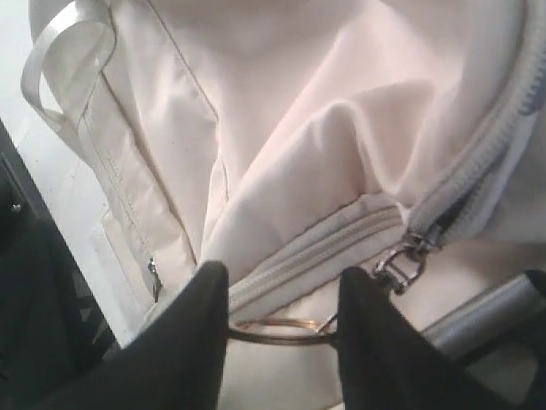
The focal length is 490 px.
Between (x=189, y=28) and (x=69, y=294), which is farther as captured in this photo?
(x=69, y=294)

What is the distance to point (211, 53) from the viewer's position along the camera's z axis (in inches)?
12.25

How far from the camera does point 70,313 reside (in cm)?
51.9

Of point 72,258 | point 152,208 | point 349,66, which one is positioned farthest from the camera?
point 72,258

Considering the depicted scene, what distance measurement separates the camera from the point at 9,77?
0.548 meters

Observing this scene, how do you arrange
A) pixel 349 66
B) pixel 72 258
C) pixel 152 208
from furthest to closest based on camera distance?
pixel 72 258, pixel 152 208, pixel 349 66

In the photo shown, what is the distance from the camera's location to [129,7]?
33.8 centimetres

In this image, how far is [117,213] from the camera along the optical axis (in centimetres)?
35.9

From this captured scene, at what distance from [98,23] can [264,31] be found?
126 mm

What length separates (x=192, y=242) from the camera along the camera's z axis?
0.321 m

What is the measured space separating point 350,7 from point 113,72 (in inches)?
7.10

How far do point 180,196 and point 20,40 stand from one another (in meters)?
0.349

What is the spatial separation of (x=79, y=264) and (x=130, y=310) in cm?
8.4

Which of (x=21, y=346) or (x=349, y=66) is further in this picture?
(x=21, y=346)

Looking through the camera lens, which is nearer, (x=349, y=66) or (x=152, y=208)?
(x=349, y=66)

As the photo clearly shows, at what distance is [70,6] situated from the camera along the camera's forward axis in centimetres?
33.1

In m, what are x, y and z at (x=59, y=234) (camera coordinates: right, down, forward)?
(-0.212, 0.029, 0.502)

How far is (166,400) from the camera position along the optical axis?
6.7 cm

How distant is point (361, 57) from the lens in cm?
25.1

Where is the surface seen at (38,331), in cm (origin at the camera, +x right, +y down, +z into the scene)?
(-24.2, 13.0, 53.0)

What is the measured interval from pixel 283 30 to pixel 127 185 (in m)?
0.153

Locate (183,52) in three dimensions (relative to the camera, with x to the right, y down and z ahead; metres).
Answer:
(-0.059, -0.101, 0.322)

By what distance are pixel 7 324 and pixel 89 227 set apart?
0.178 meters
